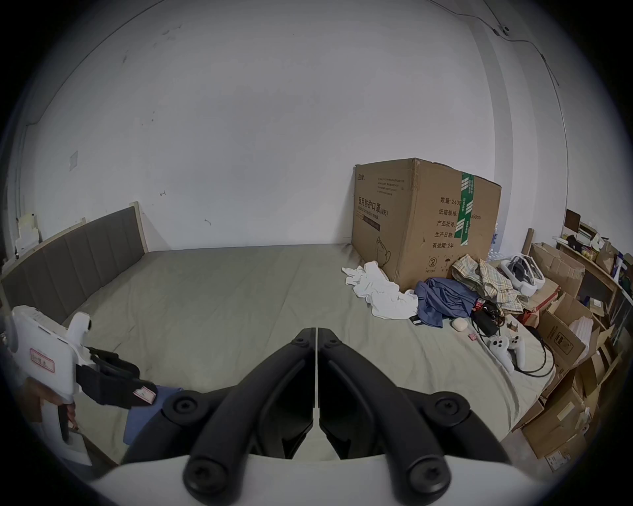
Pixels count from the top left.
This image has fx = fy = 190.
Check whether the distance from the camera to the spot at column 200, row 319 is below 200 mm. No.
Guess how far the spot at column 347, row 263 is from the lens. Roughly 927 mm.
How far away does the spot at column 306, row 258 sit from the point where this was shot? Roughly 979 mm.
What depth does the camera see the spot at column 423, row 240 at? Roughly 586 mm.
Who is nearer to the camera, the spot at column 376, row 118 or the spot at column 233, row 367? The spot at column 233, row 367.
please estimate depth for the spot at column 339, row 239 Roughly 1221 mm.
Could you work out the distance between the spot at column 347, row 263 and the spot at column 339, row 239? Roughly 327 mm.
